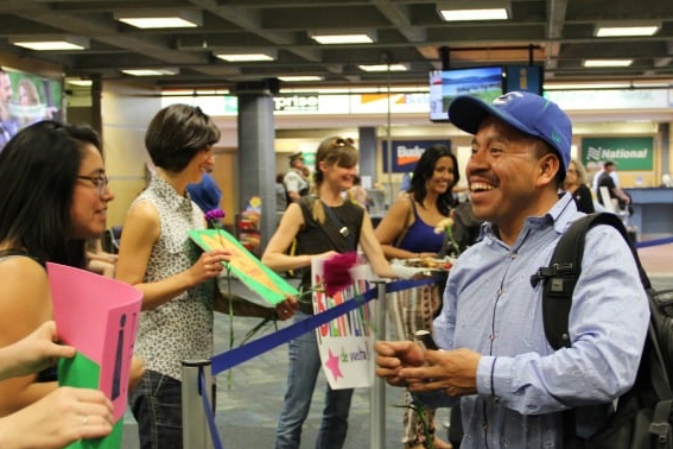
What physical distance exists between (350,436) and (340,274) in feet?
7.77

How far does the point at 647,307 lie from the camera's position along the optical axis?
1850 mm

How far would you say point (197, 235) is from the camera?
2947 mm

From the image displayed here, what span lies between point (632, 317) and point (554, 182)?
415 millimetres

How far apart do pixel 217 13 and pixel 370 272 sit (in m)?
6.72

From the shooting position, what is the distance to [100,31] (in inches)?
470

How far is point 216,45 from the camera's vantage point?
44.6 feet

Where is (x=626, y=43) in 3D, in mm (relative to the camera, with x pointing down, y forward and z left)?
(-2663, 13875, -4256)

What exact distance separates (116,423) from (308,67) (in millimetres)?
14800

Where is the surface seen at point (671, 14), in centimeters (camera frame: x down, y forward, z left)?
(-242, 1087, -386)

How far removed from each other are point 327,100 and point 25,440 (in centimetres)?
2597

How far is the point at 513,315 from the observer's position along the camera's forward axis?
1.99 m

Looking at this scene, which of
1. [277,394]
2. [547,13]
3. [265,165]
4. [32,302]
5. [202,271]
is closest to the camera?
[32,302]

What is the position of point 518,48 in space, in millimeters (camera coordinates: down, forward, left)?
(-2560, 13801, -2638)

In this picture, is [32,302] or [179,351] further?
[179,351]

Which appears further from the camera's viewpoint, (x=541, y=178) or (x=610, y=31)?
(x=610, y=31)

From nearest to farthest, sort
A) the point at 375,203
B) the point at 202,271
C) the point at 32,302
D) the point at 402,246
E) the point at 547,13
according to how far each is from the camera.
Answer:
the point at 32,302 < the point at 202,271 < the point at 402,246 < the point at 547,13 < the point at 375,203

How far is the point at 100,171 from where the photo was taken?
2.17 meters

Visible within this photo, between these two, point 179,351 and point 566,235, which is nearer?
point 566,235

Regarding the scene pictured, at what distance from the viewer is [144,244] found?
9.54 feet

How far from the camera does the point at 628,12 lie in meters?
11.0

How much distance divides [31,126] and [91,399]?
3.77 ft

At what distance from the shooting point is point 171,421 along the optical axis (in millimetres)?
2876
